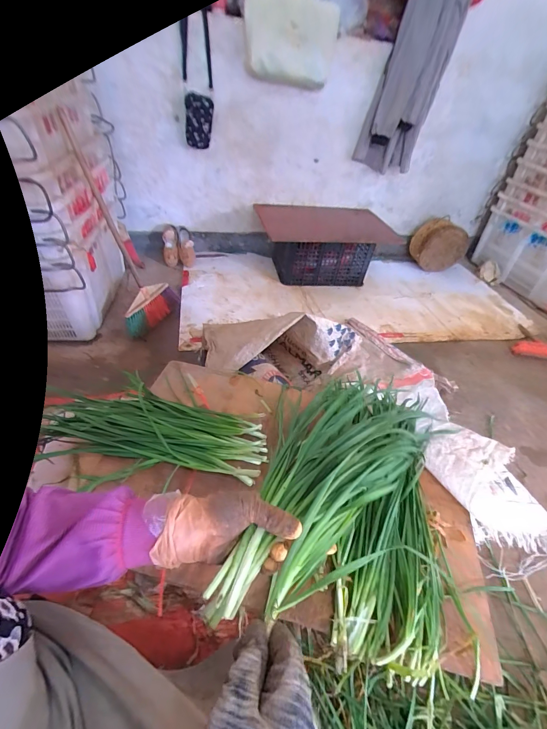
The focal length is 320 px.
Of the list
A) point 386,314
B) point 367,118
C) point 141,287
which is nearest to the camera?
point 141,287

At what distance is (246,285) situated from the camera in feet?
5.858

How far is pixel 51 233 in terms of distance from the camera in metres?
1.027

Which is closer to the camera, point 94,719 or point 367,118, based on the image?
point 94,719

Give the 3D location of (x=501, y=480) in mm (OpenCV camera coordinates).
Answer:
(422, 214, 599)

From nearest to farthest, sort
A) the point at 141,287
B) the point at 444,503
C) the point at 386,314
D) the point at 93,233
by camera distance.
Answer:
the point at 444,503, the point at 93,233, the point at 141,287, the point at 386,314

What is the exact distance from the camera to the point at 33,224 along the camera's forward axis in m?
0.965

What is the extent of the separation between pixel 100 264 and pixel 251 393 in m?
1.050

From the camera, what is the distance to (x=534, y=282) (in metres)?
2.002

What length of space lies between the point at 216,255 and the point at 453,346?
1.476 metres

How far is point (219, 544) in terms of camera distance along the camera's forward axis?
31.9cm

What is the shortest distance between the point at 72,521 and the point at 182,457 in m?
0.237

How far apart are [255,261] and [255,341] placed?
3.799 feet

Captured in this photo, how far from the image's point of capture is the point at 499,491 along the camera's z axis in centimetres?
58.6

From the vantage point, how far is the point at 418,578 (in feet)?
1.464

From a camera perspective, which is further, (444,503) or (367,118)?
(367,118)

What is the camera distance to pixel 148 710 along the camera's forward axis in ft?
0.980

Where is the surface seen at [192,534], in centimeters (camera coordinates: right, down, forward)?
(-7.9, 16.6, 31.7)

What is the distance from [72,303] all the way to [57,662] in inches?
44.89

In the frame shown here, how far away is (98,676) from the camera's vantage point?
0.303m

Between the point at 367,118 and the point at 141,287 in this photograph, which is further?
the point at 367,118

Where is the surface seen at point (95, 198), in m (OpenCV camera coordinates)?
(-0.661, -0.618, 1.207)

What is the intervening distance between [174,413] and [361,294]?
60.21 inches
